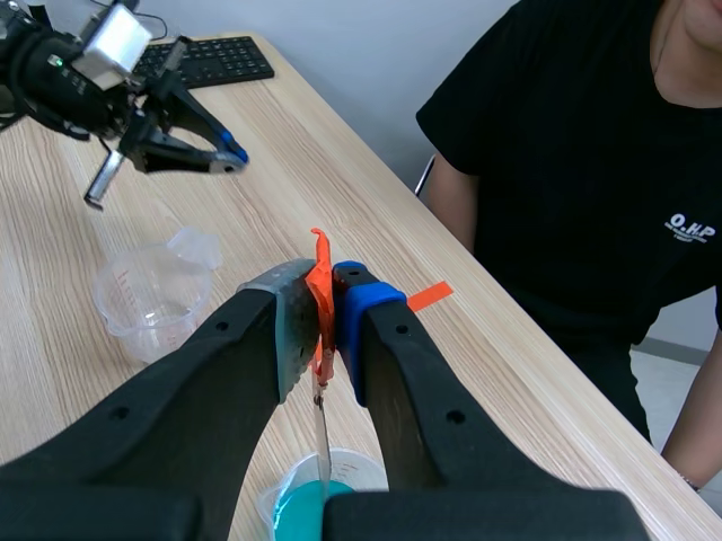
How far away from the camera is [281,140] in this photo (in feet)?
2.191

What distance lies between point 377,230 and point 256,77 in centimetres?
38.0

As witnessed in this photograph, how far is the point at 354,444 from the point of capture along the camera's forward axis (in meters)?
0.411

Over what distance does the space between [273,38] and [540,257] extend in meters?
0.647

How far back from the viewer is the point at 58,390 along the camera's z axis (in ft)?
1.288

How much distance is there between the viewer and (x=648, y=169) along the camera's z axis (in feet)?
1.636

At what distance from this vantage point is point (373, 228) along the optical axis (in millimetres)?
588

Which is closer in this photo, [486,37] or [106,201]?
[106,201]

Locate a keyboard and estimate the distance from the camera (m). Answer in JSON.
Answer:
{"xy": [220, 59], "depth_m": 0.746}

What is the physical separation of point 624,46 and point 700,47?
0.267 feet

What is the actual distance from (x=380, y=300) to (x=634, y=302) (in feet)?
2.114

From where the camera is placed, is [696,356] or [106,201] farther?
[696,356]

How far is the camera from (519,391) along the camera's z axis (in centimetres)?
47.6

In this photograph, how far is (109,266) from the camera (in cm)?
38.6

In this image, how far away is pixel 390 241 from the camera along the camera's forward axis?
22.78 inches

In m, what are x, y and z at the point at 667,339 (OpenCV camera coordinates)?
(0.914, 0.219, 1.330)

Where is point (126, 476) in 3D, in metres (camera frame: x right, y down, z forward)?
(-0.031, 0.027, 0.057)

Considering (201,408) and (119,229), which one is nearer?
(201,408)
